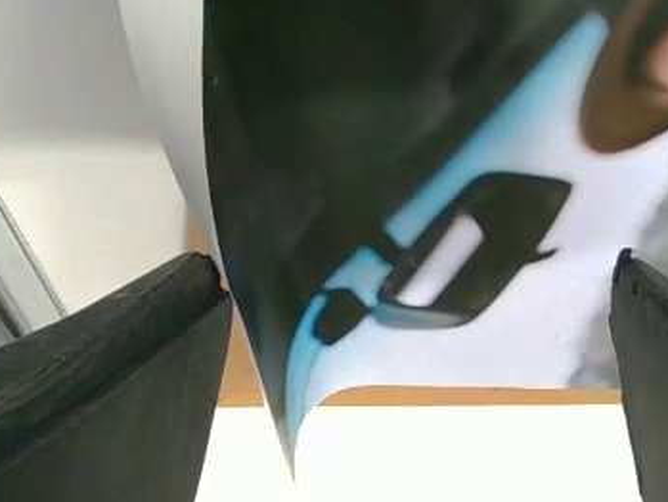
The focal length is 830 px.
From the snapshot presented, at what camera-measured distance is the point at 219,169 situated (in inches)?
6.98

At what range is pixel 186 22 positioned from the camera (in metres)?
0.152

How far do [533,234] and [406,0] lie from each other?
0.237 ft

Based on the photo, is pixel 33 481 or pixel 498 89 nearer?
pixel 33 481

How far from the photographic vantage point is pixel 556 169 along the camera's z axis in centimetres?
18.3

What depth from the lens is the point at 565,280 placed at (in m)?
0.211

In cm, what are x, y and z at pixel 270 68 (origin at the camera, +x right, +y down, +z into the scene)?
(-1.2, -3.5, 16.0)

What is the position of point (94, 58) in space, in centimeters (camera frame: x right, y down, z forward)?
(-4.4, -3.6, 15.9)

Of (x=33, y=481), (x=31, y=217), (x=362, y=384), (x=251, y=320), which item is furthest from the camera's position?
(x=362, y=384)

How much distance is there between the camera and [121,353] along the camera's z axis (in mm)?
107

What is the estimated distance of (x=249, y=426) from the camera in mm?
247

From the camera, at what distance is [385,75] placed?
0.163m

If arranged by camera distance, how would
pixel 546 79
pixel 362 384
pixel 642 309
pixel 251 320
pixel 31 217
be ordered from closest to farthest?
1. pixel 642 309
2. pixel 546 79
3. pixel 31 217
4. pixel 251 320
5. pixel 362 384

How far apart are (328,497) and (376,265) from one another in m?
0.111

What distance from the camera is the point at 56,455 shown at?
9.2cm

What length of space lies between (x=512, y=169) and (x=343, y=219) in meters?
0.040

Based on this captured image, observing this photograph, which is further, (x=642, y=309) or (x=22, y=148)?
(x=22, y=148)

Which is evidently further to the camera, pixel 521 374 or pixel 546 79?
pixel 521 374

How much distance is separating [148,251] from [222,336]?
0.052 m

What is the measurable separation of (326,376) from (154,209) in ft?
0.240

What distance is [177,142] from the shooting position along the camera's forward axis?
17.2 cm

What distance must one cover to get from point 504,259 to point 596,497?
0.466ft

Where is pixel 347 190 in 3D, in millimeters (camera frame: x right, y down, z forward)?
(3, -13, 183)
